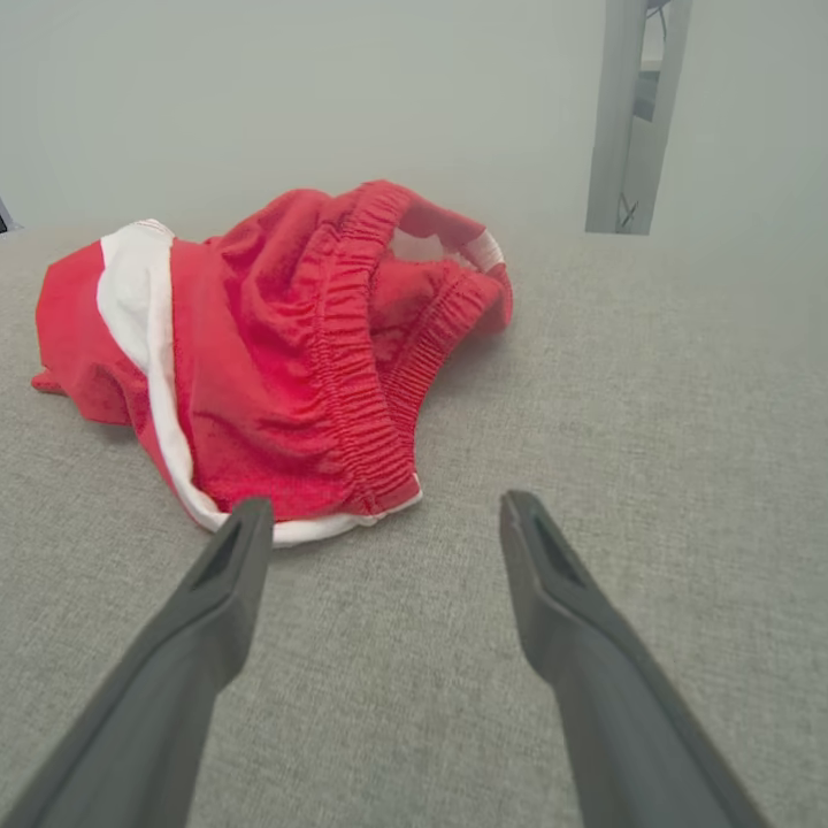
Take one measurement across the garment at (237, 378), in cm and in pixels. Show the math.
True size ≈ 18.1 cm
Endpoints: (79, 410), (505, 325)
Apparent size = sqrt((505 - 79)^2 + (410 - 325)^2) = 434 px
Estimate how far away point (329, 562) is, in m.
0.18
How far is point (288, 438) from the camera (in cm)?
16.7
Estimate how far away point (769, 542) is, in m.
0.16
